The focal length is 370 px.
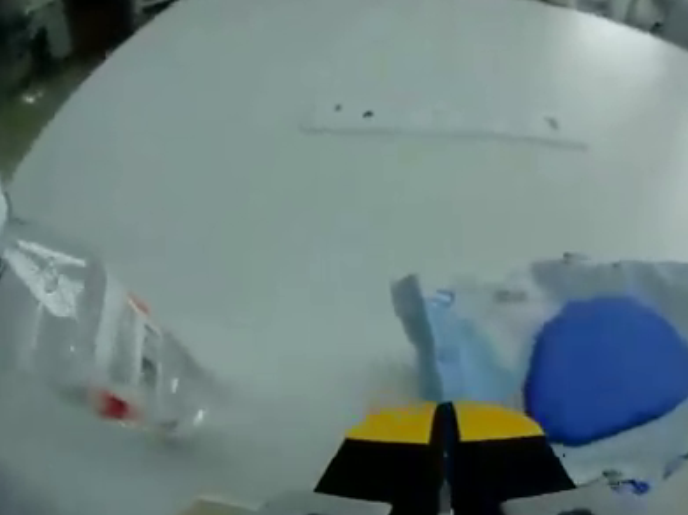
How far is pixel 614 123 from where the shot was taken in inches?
13.67

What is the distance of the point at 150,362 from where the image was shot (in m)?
0.143

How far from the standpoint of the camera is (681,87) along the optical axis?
441 millimetres

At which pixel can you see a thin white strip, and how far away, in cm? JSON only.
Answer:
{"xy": [437, 127], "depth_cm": 33.7}

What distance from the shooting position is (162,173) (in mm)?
323

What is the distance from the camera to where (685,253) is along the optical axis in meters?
0.235

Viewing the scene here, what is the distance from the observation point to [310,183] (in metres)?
0.300

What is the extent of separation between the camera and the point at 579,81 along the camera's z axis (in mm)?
405

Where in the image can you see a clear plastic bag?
[660,320]

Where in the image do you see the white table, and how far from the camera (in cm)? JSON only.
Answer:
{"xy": [412, 39], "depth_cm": 46.4}

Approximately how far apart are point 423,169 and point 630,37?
78.6 cm

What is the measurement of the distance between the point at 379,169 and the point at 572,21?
26.91 inches

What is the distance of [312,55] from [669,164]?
473 millimetres

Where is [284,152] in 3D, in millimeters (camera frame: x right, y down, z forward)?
(-56, -93, 326)

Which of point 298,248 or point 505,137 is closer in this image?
point 298,248

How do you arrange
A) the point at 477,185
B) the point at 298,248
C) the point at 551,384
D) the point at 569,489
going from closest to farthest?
1. the point at 569,489
2. the point at 551,384
3. the point at 298,248
4. the point at 477,185

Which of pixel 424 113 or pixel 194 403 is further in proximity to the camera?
pixel 424 113

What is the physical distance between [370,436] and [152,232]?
263 mm

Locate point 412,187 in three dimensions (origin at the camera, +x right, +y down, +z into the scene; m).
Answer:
(0.054, -0.056, 0.292)

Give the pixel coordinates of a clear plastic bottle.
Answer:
(95,347)

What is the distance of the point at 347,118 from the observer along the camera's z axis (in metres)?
0.350

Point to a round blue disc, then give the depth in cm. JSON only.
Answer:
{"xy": [606, 369], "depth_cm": 14.2}
